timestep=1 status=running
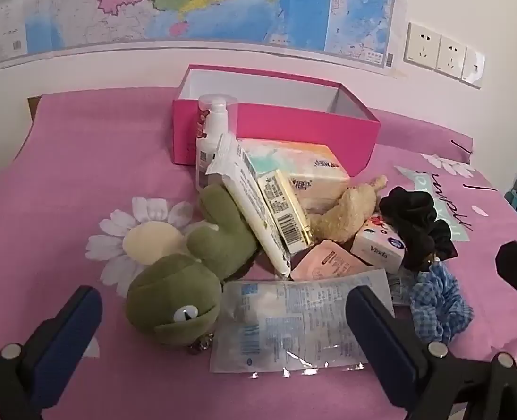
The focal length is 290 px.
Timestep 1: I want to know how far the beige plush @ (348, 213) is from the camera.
260 mm

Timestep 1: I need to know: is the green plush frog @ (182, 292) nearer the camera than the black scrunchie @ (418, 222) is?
yep

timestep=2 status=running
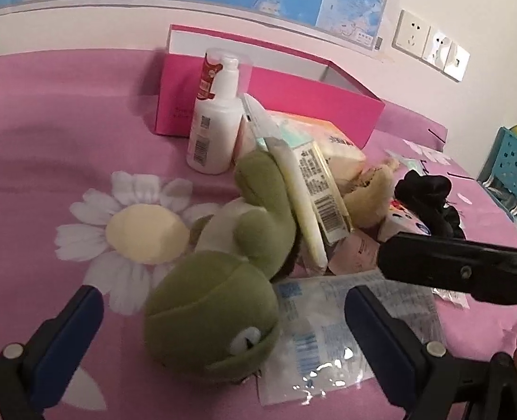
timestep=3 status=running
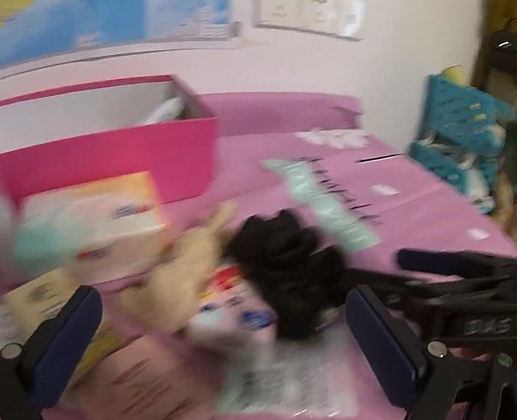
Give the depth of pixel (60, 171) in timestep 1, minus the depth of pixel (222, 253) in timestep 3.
129 mm

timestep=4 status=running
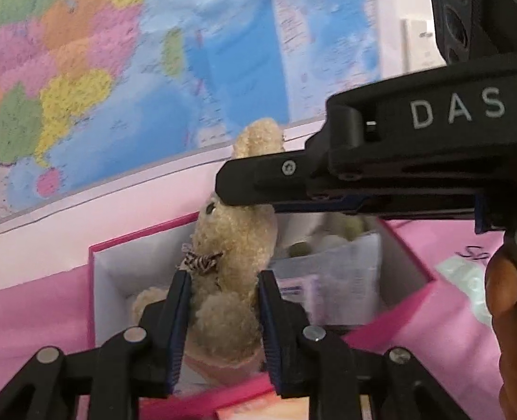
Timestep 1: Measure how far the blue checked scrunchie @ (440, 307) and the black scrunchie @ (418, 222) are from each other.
94 mm

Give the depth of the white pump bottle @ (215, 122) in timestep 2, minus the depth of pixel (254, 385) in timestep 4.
77 mm

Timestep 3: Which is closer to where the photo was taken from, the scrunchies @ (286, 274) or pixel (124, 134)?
the scrunchies @ (286, 274)

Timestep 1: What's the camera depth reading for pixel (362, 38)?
468 mm

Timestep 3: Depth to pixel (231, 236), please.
206 mm

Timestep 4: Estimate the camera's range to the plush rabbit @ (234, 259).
112 mm

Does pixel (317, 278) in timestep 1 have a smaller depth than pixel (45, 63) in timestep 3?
yep

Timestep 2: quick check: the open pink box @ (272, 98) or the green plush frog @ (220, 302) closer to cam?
the green plush frog

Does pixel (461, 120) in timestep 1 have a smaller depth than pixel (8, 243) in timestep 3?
nope

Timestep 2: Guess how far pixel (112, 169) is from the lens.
241 mm

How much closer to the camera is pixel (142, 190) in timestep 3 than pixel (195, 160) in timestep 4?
67 mm

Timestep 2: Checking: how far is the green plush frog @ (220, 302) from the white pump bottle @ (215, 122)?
172 mm

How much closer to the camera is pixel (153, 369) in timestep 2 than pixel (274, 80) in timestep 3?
363 mm

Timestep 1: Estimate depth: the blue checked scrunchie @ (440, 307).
216 mm

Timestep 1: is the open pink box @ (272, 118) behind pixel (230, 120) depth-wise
yep

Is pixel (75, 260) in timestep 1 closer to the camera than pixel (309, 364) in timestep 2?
nope

